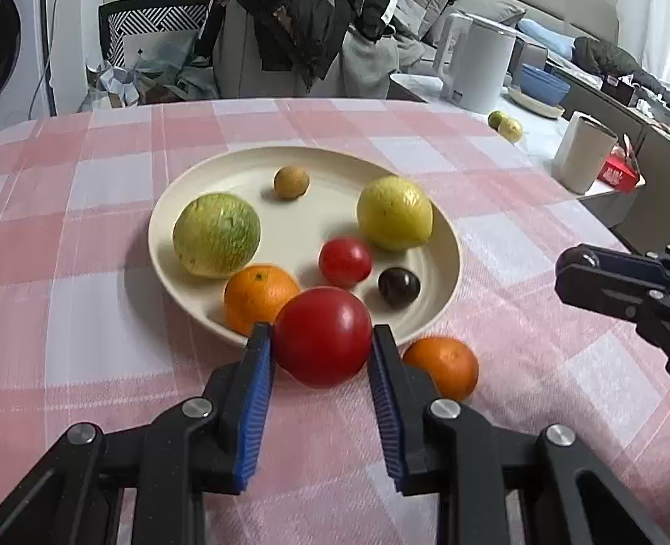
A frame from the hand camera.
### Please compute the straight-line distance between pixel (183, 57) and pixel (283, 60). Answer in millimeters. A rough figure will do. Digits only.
777

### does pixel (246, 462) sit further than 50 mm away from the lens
Yep

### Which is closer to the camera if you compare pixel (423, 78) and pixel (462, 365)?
pixel (462, 365)

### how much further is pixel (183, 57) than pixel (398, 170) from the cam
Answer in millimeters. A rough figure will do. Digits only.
1062

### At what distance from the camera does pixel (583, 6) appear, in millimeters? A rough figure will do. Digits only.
1882

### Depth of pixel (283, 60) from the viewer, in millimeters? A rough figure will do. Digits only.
962

